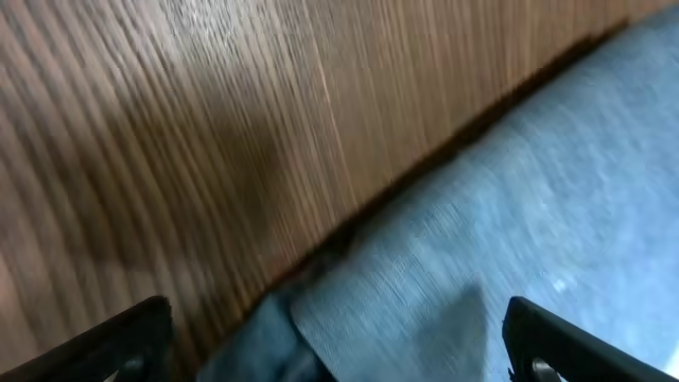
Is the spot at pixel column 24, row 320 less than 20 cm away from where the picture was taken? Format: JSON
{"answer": true}
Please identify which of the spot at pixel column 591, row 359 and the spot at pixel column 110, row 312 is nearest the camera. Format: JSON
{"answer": "spot at pixel column 591, row 359"}
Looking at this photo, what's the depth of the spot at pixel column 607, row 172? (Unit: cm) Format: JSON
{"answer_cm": 14}
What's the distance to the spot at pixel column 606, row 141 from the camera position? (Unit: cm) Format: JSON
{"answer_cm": 14}
